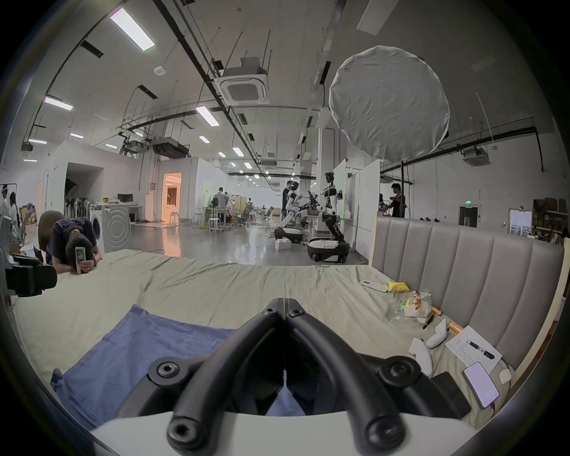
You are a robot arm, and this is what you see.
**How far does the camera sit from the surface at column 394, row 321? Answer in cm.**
44.7 cm or so.

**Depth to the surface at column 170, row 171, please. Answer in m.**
Looks like 6.217 m.

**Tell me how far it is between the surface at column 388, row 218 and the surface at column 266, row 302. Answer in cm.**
Around 84.3 cm.

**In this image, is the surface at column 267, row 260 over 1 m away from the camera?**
Yes.

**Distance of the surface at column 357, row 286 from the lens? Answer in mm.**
753 mm or so.

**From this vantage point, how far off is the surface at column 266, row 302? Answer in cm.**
The depth is 61.0 cm.

